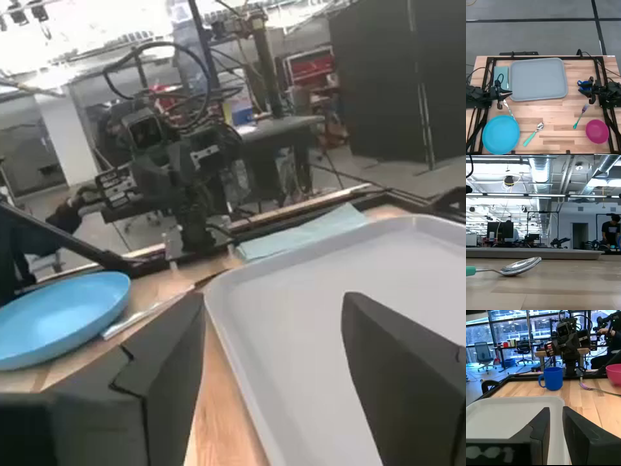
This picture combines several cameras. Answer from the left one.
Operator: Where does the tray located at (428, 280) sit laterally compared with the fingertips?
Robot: It comes to 0.218 m to the right.
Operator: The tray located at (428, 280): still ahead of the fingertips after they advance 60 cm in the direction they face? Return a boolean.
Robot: false
